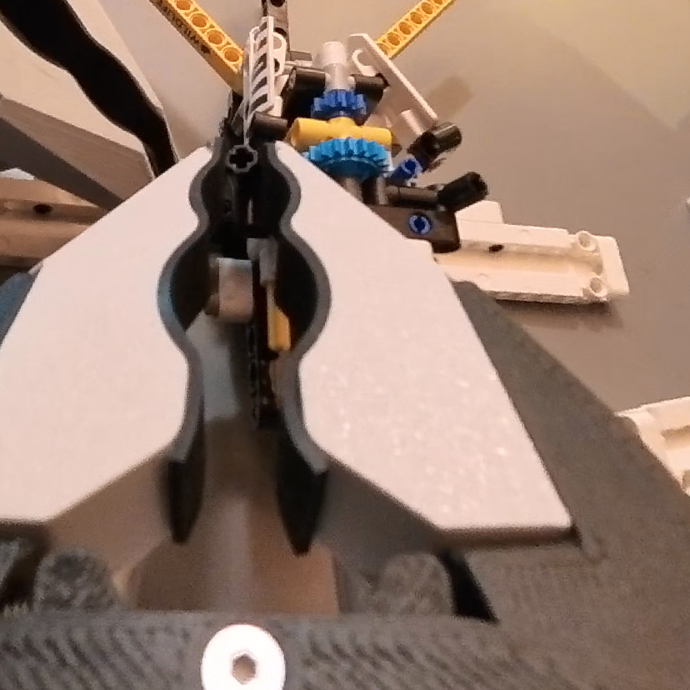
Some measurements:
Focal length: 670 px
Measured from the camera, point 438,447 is 77mm away.
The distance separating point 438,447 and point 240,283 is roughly 88mm.
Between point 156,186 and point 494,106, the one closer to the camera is point 156,186.
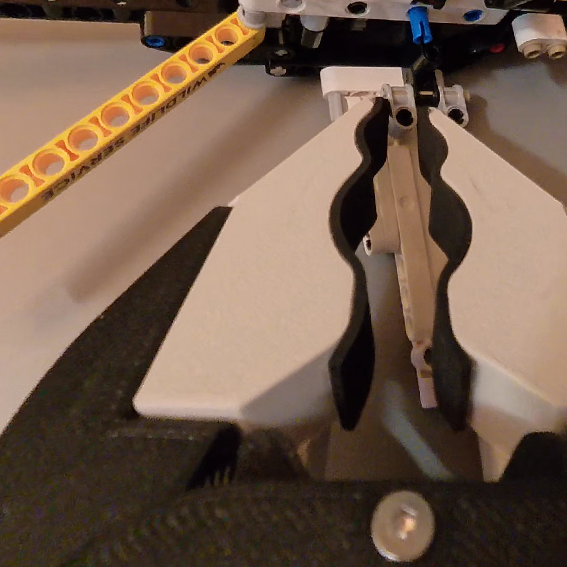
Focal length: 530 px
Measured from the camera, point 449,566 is 52mm away.
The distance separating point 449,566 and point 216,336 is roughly 41mm.
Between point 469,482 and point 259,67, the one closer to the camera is point 469,482.
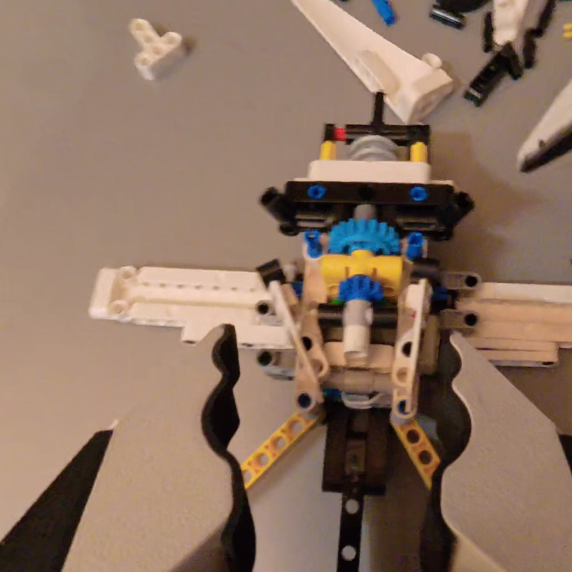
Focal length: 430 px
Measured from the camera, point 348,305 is 133mm away.
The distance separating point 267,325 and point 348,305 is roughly 59mm.
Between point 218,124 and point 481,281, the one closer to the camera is point 481,281.
